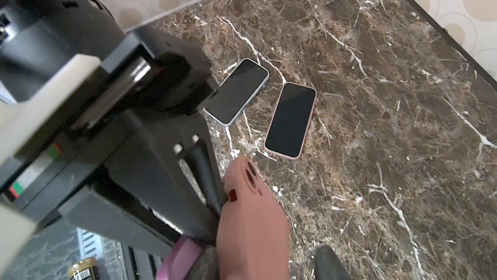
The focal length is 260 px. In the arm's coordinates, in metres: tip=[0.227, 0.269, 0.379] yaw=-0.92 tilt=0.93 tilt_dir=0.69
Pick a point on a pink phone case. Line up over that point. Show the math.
Pink phone case: at (253, 238)
Where the gripper would land: (268, 258)
Offset right in the picture ≈ -0.007 m
Offset up in the picture ≈ 0.008 m
Picture right, in the arm's axes = (cos(yaw), sin(yaw)) = (cos(-0.92), sin(-0.92)) = (0.606, -0.796)
Picture up, in the arm's axes = (-sin(yaw), cos(yaw)) = (0.796, 0.606)
Move = offset right · picture right + offset up · picture up = -0.007 · (0.606, -0.796) + 0.008 · (0.796, 0.606) = (0.002, 0.010) m
Goal = tip + move = (0.227, 0.269) + (0.002, 0.010) = (0.229, 0.279) m
Length of the move = √(0.002² + 0.010²) = 0.010 m
Lined up before moving (within 0.02 m)? 0.010 < 0.02, so yes
